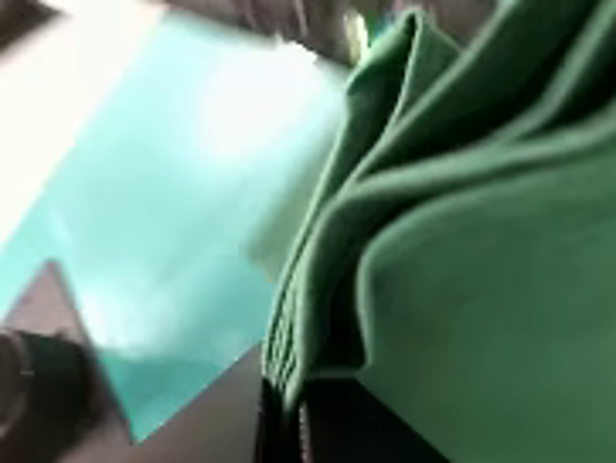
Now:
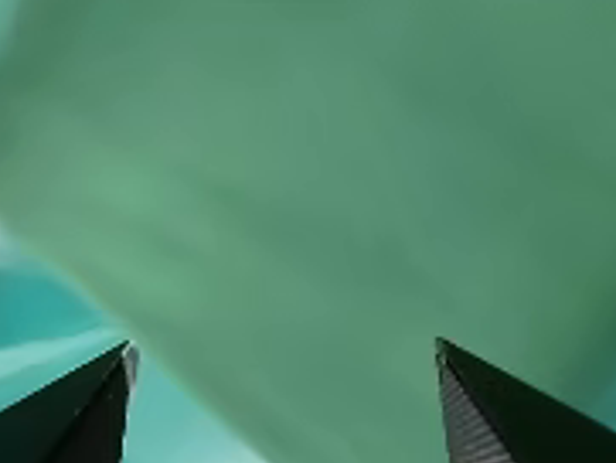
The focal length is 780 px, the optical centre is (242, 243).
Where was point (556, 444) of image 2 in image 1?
on the gripper
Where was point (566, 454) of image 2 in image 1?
on the gripper
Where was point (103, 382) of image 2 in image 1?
on the gripper
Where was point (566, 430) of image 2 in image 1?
on the gripper
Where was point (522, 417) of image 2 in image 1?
on the gripper
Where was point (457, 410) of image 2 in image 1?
on the gripper
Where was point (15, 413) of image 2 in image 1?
on the gripper
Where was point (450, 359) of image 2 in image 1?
on the gripper
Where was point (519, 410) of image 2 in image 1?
on the gripper
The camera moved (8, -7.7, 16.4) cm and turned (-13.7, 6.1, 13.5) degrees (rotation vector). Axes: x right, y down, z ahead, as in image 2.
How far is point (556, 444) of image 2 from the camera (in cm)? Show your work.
Same point in image 1: it moves with the camera, so can't triangulate
Estimated depth ~ 11.6 cm
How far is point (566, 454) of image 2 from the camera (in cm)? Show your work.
Same point in image 1: it moves with the camera, so can't triangulate
Estimated depth ~ 11.2 cm
